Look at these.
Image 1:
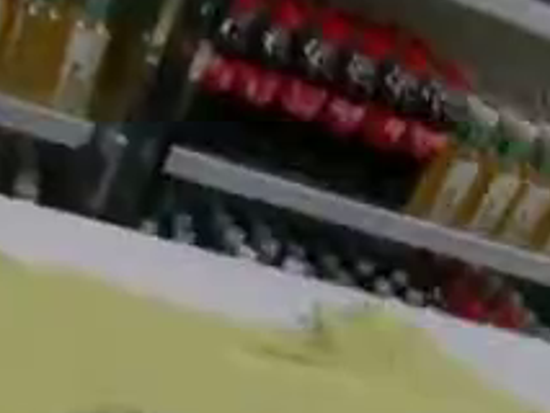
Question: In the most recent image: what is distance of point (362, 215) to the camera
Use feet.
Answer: 4.4 ft.

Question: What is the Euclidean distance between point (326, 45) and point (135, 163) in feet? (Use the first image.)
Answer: 1.1 ft.

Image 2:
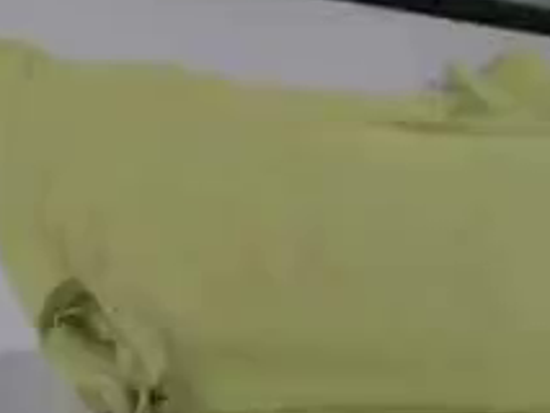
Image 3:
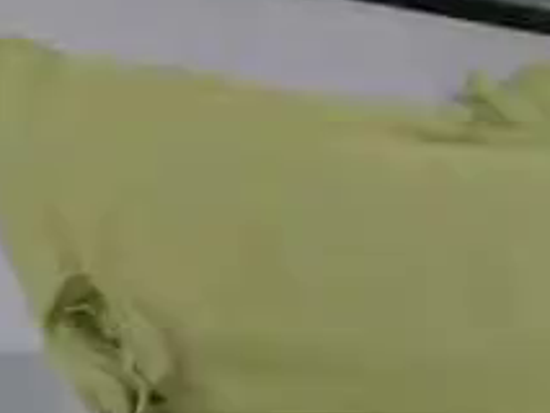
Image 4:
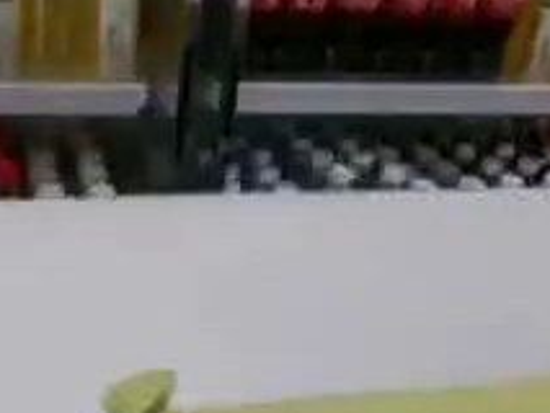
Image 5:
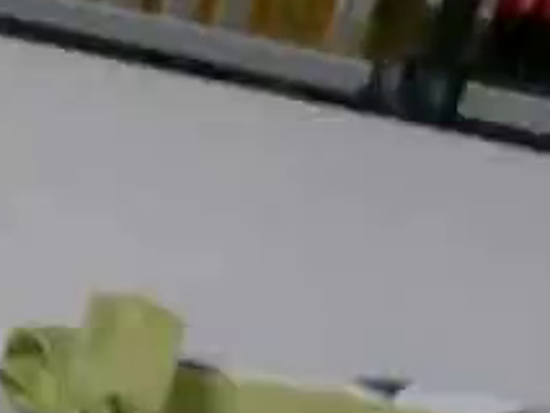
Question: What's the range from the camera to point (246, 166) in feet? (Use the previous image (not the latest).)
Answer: 4.4 ft.

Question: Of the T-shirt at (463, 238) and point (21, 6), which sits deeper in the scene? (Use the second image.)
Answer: Point (21, 6).

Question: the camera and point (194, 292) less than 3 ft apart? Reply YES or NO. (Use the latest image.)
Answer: YES.

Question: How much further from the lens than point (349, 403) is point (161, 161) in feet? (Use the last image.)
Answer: 0.5 ft.

